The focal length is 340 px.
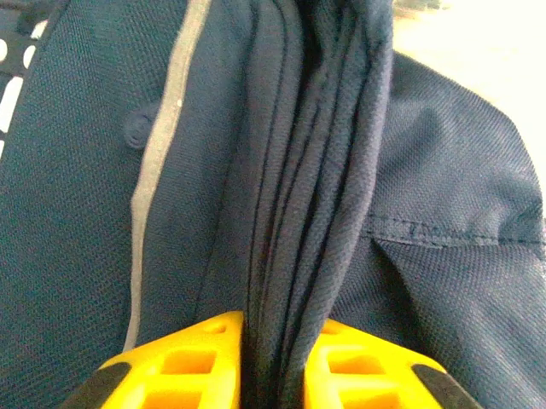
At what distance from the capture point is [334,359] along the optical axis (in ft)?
0.232

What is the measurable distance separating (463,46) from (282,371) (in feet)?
1.172

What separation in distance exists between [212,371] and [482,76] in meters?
0.343

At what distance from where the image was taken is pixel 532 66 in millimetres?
297

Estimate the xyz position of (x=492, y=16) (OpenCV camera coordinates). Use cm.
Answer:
(22.2, -18.8, 32.6)

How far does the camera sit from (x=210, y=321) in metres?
0.083

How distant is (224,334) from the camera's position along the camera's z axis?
0.077 m

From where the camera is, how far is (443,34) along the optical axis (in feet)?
1.052

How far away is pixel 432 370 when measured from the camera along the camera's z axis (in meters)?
0.062

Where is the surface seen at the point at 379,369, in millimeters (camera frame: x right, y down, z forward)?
(22, 32, 66)

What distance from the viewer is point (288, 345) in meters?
0.066

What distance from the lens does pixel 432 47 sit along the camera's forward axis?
31.5 cm

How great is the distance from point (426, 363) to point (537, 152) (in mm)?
276

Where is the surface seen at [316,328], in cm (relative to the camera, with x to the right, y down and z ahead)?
(0.9, 2.3, 6.3)

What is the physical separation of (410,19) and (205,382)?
0.383 meters

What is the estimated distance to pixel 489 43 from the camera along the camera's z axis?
0.312 m
